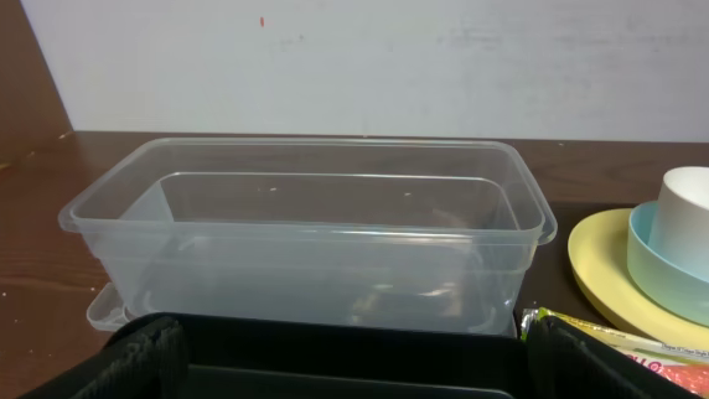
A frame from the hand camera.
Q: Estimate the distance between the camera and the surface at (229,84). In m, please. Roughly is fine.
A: 0.61 meters.
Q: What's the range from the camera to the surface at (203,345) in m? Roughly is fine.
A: 0.27 meters.
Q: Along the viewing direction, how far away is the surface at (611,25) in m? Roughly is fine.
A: 0.51 meters.
